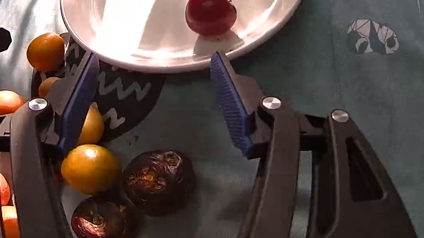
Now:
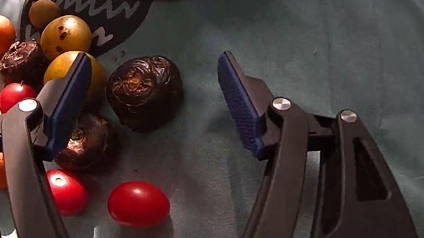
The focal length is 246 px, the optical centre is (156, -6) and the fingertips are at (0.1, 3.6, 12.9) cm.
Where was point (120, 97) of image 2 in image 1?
[136, 192]
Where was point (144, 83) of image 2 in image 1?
[158, 182]
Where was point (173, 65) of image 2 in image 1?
[185, 160]
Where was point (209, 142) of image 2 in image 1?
[221, 228]
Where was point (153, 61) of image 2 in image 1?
[165, 159]
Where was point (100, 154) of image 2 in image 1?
[120, 236]
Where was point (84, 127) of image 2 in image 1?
[104, 214]
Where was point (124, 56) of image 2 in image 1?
[138, 142]
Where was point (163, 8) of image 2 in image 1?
[174, 92]
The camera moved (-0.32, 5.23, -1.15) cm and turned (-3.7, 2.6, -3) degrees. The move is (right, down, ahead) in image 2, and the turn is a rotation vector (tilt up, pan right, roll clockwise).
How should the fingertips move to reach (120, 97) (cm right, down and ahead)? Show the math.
In image 1: (136, 192)
Lens distortion: too large to triangulate
Depth by eye: about 12.9 cm
Right of the camera: about -2.0 cm
Down from the camera: about 5.8 cm
From the fingertips = (right, down, depth) - fingertips = (-2.0, 5.8, 12.9) - (0.1, 3.6, 12.9) = (-2.1, 2.2, 0.0) cm
Would the fingertips close on that exact spot? no
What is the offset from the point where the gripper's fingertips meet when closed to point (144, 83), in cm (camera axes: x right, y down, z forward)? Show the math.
In image 1: (158, 182)
Lens distortion: too large to triangulate
Depth by eye: about 13.1 cm
Right of the camera: about -0.7 cm
Down from the camera: about 5.0 cm
From the fingertips = (right, down, depth) - fingertips = (-0.7, 5.0, 13.1) - (0.1, 3.6, 12.9) = (-0.8, 1.4, 0.2) cm
Would the fingertips close on that exact spot? maybe
